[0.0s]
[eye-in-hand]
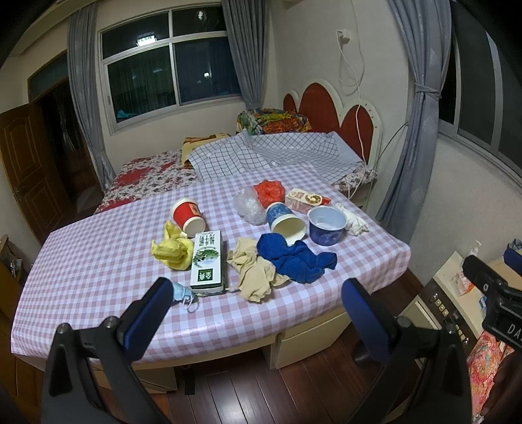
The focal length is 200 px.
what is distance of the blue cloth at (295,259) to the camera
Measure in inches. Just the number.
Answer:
12.4
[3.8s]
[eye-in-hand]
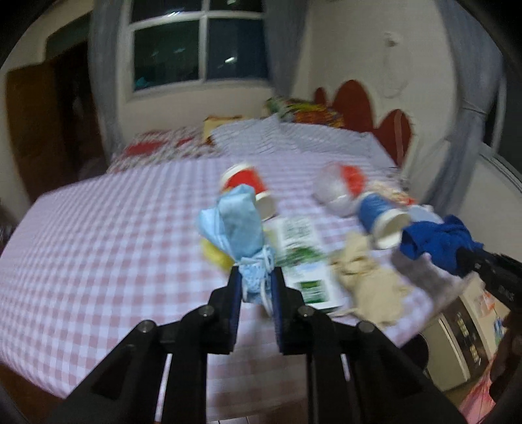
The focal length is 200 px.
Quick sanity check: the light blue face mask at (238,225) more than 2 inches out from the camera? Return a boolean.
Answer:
true
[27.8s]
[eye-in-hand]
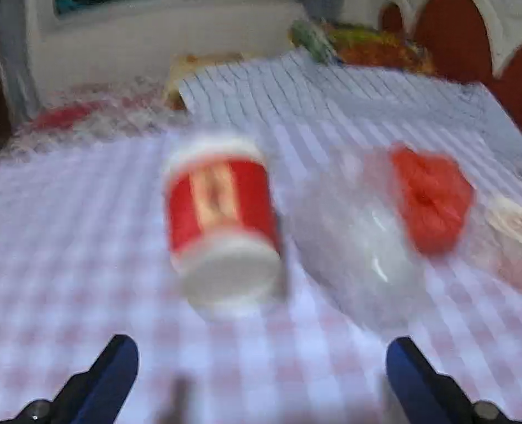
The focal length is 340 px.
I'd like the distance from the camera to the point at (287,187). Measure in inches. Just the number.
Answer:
10.6
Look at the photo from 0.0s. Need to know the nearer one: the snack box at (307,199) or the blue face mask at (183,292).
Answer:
blue face mask
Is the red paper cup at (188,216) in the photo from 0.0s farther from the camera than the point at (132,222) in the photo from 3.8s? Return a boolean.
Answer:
true
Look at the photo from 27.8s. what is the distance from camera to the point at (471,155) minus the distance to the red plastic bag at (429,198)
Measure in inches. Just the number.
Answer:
5.9
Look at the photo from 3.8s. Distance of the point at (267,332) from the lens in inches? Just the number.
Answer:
6.7
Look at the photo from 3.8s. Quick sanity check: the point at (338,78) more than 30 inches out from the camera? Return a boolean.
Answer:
true
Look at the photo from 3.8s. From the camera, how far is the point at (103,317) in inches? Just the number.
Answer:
6.3
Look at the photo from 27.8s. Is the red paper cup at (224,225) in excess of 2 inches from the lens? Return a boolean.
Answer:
true
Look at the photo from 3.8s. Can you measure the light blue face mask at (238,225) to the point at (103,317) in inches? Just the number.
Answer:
8.1
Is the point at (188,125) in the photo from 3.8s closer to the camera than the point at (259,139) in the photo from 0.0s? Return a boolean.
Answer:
false
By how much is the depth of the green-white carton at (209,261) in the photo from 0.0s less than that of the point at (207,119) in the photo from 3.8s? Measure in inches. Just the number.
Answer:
44.5
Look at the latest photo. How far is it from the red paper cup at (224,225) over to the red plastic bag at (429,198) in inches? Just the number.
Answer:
5.3
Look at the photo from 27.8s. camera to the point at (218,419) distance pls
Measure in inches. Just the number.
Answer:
4.8
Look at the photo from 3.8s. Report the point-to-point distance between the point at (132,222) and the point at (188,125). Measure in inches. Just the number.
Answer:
79.2
